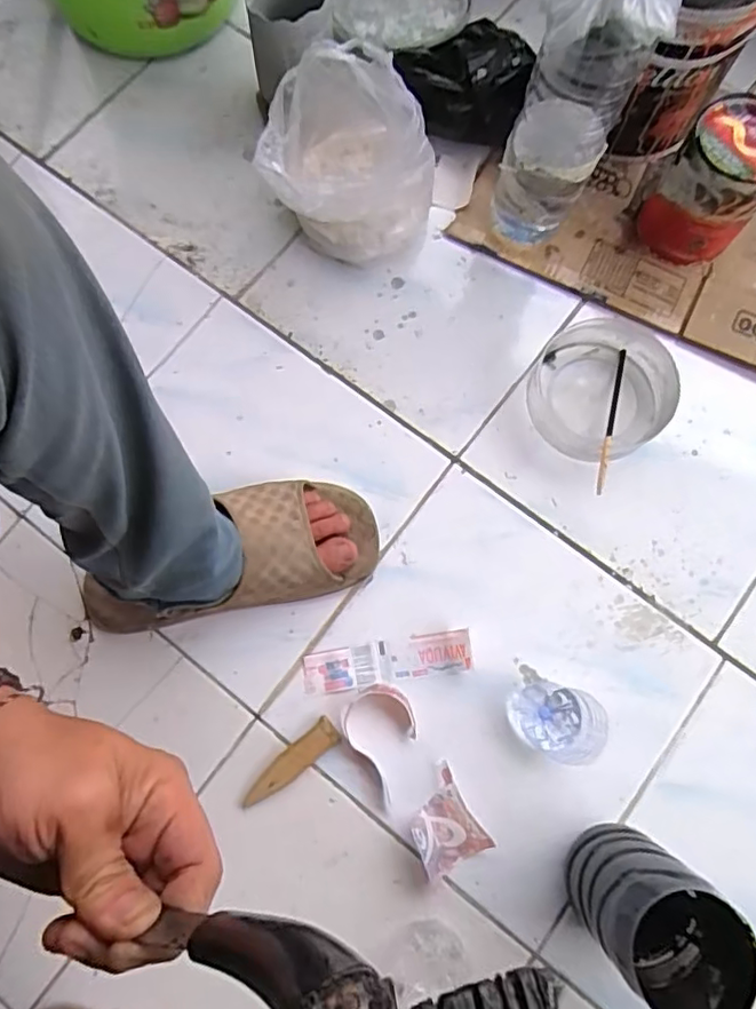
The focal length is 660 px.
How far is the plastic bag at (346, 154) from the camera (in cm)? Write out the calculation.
Edge pixels: (349, 41), (349, 265)
Physical size ≈ 22.4 cm
Apparent size = 265 − 41 = 224 px
Distance = focal length × physical size ÷ apparent size = 660 × 22.4 ÷ 224 = 66.0 cm
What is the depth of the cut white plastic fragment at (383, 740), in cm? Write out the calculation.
Edge pixels: (342, 714), (394, 807)
Physical size ≈ 9.2 cm
Apparent size = √((394 − 342)² + (807 − 714)²) = 107 px
Distance = focal length × physical size ÷ apparent size = 660 × 9.2 ÷ 107 = 56.7 cm
